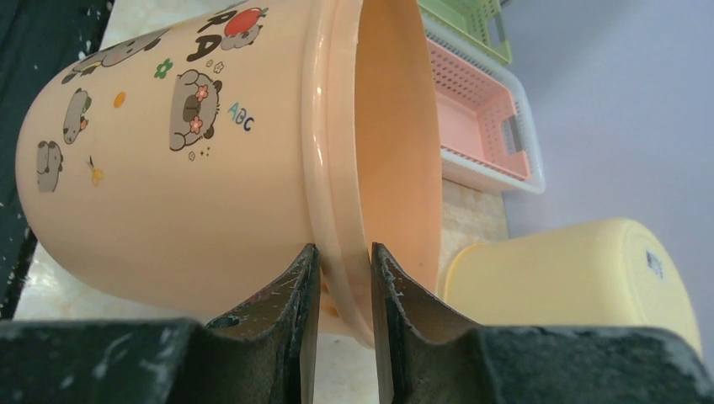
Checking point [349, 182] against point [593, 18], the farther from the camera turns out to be point [593, 18].
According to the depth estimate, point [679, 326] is 16.3 inches from the camera.
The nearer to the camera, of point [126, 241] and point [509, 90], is point [126, 241].
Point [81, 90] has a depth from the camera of 8.0 inches.
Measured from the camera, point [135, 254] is 7.7 inches away.
